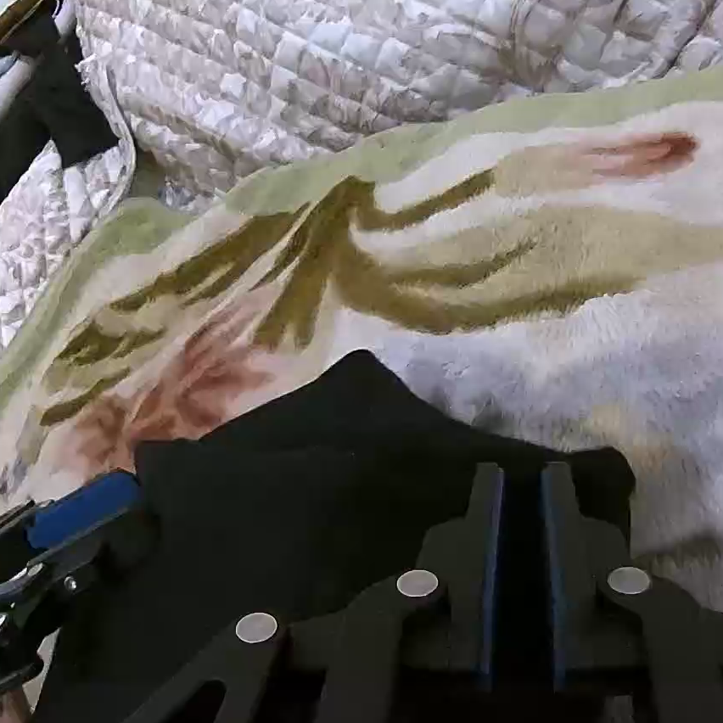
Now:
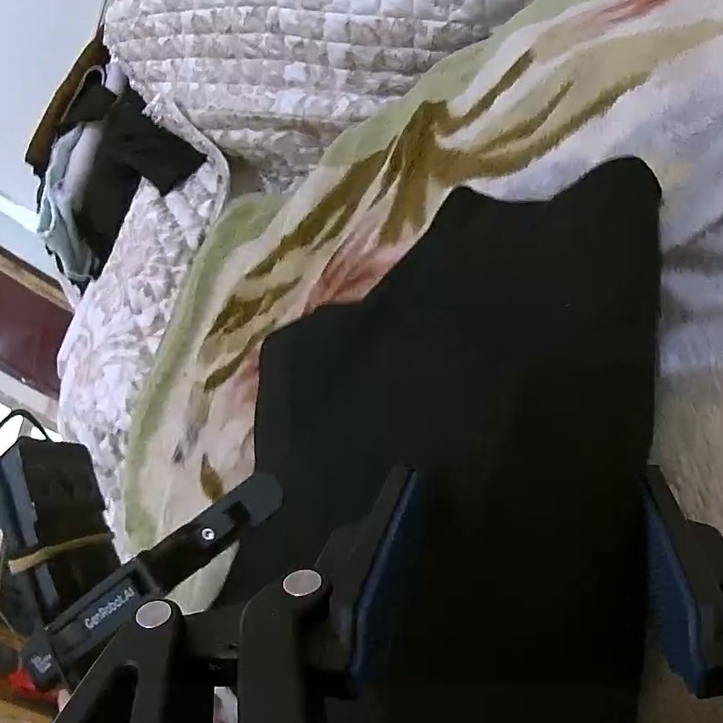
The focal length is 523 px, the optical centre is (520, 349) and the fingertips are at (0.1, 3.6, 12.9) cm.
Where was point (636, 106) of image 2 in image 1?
[610, 323]
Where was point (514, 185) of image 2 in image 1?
[425, 354]
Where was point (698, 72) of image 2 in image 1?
[703, 308]
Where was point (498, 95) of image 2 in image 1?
[437, 211]
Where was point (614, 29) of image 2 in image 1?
[602, 186]
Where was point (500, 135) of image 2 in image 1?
[425, 268]
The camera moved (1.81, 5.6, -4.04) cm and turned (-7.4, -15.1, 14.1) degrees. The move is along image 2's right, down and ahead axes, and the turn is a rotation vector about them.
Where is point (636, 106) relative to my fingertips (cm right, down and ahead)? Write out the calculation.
In image 1: (610, 323)
Lens distortion: too large to triangulate
Estimated depth ≈ 19.0 cm
Right of the camera ≈ 4.6 cm
Down from the camera ≈ -9.8 cm
From the fingertips = (right, down, depth) − fingertips = (4.6, -9.8, 19.0) − (0.1, 3.6, 12.9) = (4.5, -13.4, 6.1) cm
Between the fingers? no
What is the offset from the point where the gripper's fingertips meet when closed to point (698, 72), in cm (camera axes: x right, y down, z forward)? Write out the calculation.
In image 1: (703, 308)
Lens distortion: too large to triangulate
Estimated depth ≈ 17.3 cm
Right of the camera ≈ 6.9 cm
Down from the camera ≈ -10.7 cm
From the fingertips = (right, down, depth) − fingertips = (6.9, -10.7, 17.3) − (0.1, 3.6, 12.9) = (6.8, -14.3, 4.4) cm
Between the fingers? no
